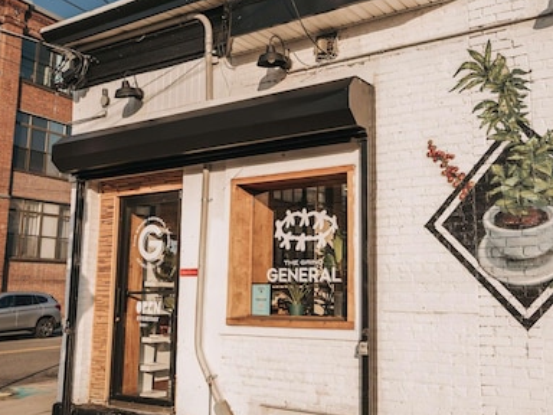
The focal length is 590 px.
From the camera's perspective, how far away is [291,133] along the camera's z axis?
19.2 feet

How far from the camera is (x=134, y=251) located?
8.06 metres

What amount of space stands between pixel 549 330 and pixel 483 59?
7.83 ft

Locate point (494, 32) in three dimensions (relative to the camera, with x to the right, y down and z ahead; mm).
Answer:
(1940, -1561, 5049)

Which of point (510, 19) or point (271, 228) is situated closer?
point (510, 19)

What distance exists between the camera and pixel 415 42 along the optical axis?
5505 mm

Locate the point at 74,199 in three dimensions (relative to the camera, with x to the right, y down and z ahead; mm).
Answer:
(-2679, -111, 8291)

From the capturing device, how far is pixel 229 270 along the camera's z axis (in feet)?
21.5

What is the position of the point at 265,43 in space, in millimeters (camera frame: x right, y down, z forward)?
(-114, -1853, 6721)

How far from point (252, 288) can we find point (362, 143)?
2097 mm

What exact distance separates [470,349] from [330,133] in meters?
2.40

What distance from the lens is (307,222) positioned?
6423 millimetres

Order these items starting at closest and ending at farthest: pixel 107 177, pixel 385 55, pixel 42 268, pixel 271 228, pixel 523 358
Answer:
pixel 523 358
pixel 385 55
pixel 271 228
pixel 107 177
pixel 42 268

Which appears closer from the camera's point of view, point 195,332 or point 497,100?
point 497,100

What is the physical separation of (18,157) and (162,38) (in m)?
21.6

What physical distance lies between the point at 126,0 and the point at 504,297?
5.88m

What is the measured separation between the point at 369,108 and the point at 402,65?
1.73 feet

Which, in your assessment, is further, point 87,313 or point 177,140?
point 87,313

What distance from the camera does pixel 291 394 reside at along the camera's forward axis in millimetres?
5926

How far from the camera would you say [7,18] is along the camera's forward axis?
2671cm

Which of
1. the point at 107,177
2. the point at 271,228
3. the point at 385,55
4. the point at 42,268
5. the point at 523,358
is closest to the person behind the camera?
the point at 523,358

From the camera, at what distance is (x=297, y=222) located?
21.4 ft

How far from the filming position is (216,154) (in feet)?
22.1
